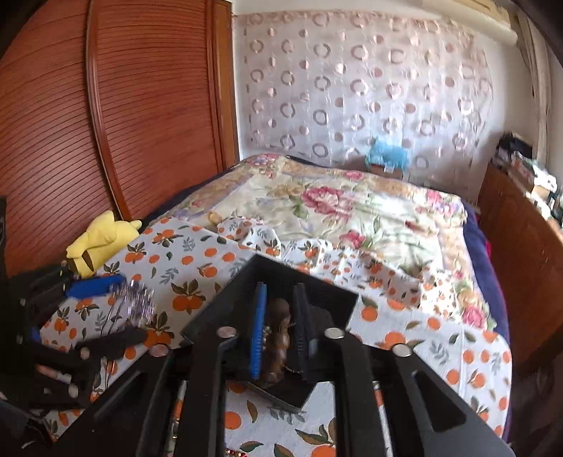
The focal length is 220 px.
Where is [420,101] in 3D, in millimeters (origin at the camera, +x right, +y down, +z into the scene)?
(1130, -1050, 1311)

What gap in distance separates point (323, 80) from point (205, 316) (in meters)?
1.974

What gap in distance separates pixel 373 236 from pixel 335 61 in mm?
1563

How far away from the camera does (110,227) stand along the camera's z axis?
532 millimetres

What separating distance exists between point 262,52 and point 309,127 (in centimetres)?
89.1

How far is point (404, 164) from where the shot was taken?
1.591m

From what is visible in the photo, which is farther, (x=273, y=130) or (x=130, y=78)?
(x=273, y=130)

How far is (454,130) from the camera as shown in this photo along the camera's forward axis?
4.136ft

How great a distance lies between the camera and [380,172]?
158.0cm

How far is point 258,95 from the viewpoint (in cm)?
186.1

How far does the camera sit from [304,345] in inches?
3.02

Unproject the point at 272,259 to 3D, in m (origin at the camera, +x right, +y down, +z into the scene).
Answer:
(-0.010, 0.035, 0.246)

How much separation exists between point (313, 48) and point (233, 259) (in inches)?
77.12

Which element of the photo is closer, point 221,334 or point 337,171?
point 221,334

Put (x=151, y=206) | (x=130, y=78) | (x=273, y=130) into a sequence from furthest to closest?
(x=273, y=130) > (x=151, y=206) > (x=130, y=78)

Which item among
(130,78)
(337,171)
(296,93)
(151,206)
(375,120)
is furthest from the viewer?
(296,93)

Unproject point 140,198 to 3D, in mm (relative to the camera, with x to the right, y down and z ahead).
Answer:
(-635, -141, 844)

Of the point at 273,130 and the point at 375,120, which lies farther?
the point at 273,130

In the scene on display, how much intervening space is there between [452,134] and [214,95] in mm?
1808

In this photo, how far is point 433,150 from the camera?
1.455 m

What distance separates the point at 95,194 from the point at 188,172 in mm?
536

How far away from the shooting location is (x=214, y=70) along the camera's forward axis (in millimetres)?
983

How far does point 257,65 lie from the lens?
167.3cm
